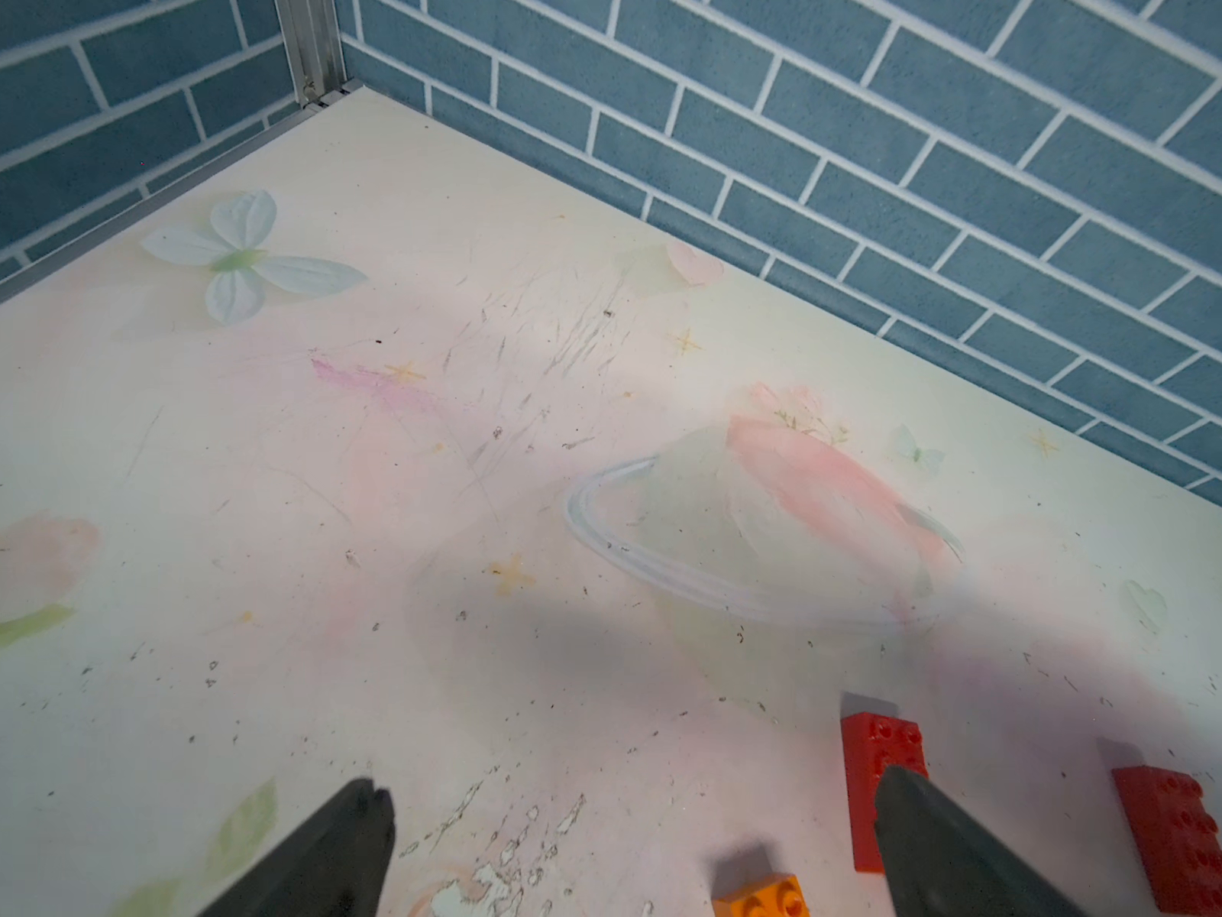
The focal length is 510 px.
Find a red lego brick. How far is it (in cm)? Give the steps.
Pixel: (1175, 832)
Endpoints: (1141, 859), (1217, 827)
Size in the image = sqrt((1217 - 1141)^2 + (859 - 827)^2) = 82 px
True size ≈ 4.1 cm
Distance from the camera = focal length * true size / size in the image = 510 * 4.1 / 82 = 25.5 cm
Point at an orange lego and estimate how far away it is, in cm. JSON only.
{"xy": [763, 889], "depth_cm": 20.6}
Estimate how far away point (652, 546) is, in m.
0.289
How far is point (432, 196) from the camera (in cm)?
38.9
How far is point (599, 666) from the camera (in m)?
0.249
